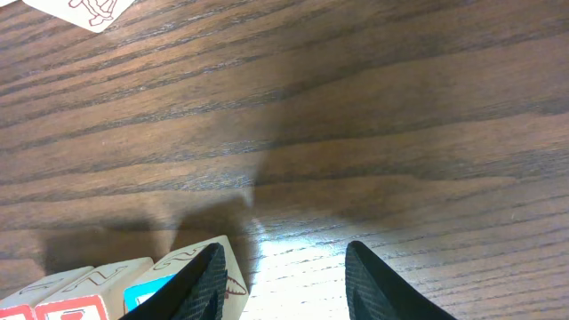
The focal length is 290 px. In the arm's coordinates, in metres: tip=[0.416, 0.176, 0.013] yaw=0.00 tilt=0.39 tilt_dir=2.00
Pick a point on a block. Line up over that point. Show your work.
Block: at (87, 300)
Going straight down, the gripper lands at: (291, 239)
Error right in the picture ≈ -0.068 m
Error up in the picture ≈ -0.017 m
Picture right, in the arm's axes = (cos(yaw), sin(yaw)) = (cos(0.00), sin(0.00)) = (1.000, 0.000)
Picture up, in the arm's axes = (-sin(yaw), cos(yaw)) = (0.000, 1.000)
Move = error right * picture right + error up * picture up = -0.068 * (1.000, 0.000) + (-0.017) * (0.000, 1.000) = (-0.068, -0.017) m
Target = tip + move = (0.416, 0.176) + (-0.068, -0.017) = (0.348, 0.159) m
Distance to move = sqrt((-0.068)^2 + (-0.017)^2) = 0.070 m
Already lined up (within 0.02 m)? 0.070 >= 0.02, so no
